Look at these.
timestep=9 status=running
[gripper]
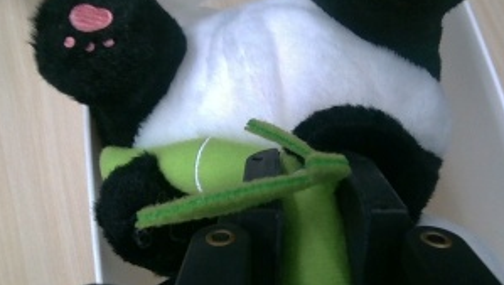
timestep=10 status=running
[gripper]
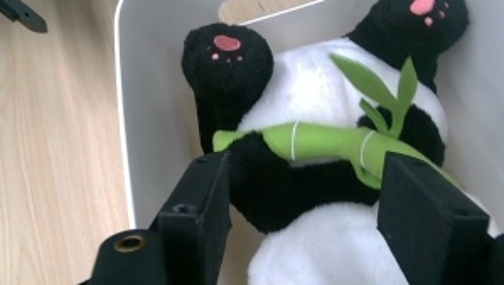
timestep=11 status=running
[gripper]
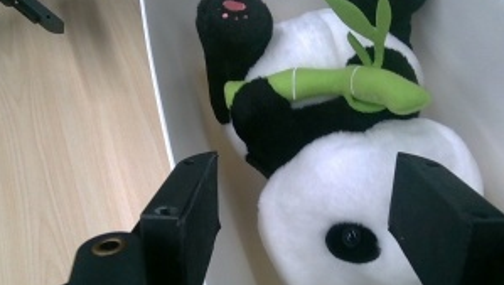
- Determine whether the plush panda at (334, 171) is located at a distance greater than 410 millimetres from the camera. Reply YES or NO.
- NO
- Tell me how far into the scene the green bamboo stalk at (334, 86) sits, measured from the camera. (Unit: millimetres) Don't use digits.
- two hundred two millimetres
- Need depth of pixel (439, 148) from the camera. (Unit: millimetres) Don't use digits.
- one hundred ninety-seven millimetres
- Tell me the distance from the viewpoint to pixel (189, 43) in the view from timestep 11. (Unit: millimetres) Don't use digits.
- two hundred seventy-three millimetres
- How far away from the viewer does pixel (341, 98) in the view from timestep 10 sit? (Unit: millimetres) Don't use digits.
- one hundred eighty-eight millimetres
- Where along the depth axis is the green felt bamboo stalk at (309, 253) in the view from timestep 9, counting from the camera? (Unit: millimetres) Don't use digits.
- eighty-one millimetres
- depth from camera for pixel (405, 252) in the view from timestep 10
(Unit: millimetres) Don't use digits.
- eighty-five millimetres
